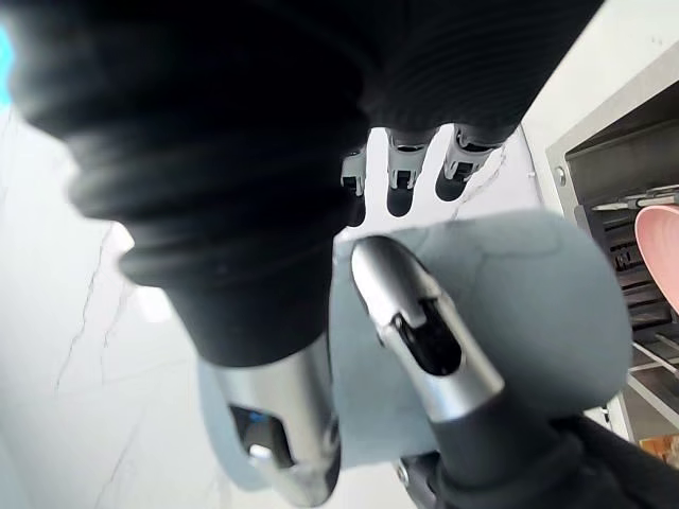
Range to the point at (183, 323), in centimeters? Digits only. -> 6.5
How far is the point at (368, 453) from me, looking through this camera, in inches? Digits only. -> 4.0
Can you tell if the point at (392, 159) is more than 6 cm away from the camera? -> Yes
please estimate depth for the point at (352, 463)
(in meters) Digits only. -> 0.104
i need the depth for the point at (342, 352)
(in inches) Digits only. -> 4.0
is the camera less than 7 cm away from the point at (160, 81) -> Yes
